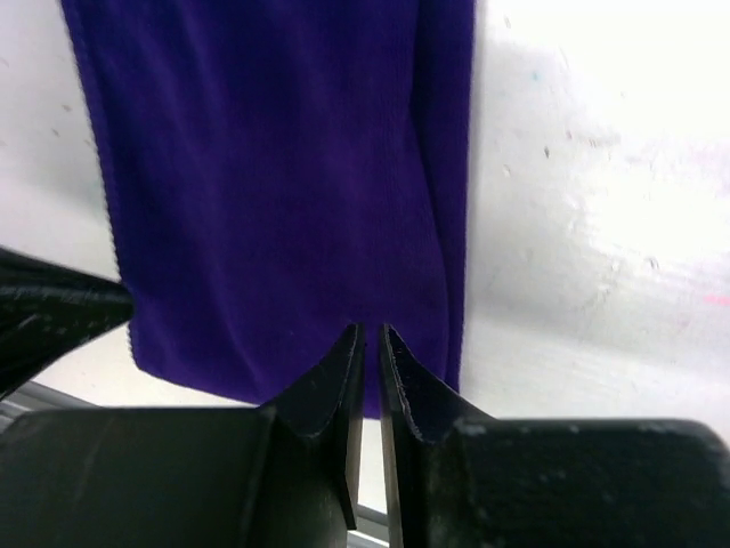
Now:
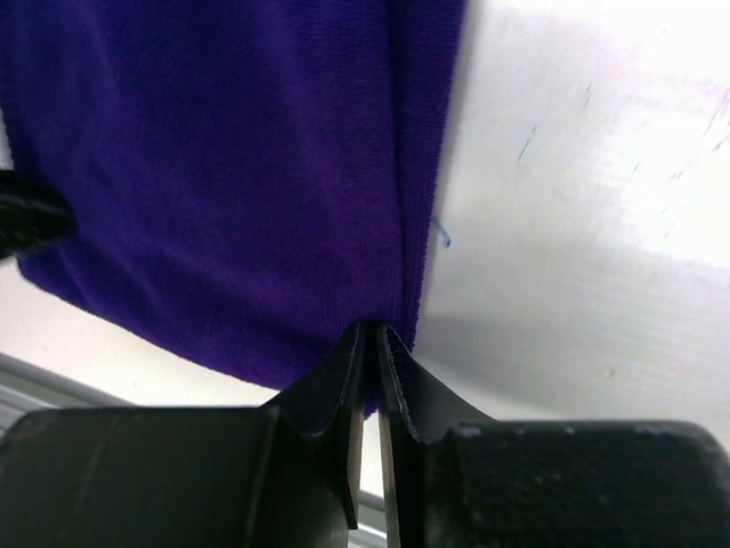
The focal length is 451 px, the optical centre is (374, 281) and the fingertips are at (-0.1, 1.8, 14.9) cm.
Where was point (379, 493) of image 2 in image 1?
[381, 509]
